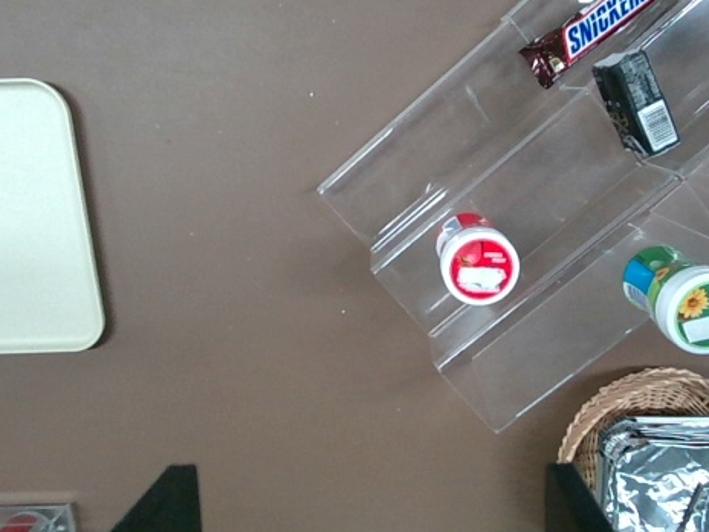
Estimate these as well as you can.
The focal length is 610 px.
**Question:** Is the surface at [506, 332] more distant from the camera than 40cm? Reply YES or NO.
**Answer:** YES

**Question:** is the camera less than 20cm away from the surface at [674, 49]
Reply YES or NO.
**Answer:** NO

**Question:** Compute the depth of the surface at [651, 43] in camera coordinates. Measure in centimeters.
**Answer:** 49.9cm

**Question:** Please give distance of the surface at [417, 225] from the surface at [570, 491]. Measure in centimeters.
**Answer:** 44.5cm

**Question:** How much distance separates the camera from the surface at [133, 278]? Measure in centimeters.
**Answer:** 60.2cm

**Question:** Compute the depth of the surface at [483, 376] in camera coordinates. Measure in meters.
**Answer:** 0.557m

